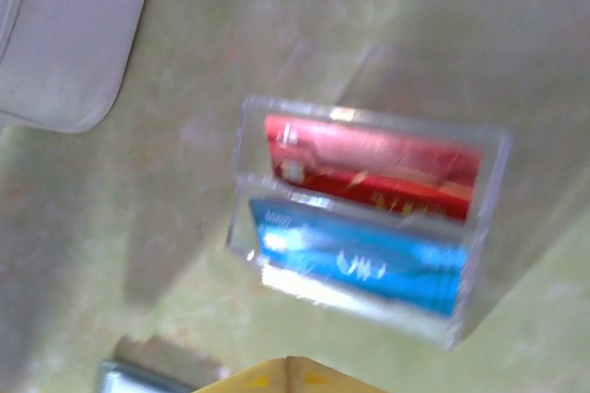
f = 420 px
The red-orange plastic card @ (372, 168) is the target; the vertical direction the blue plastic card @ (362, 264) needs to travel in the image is up.
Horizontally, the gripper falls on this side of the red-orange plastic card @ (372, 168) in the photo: left
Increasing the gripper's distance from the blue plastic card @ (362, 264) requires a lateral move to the left.
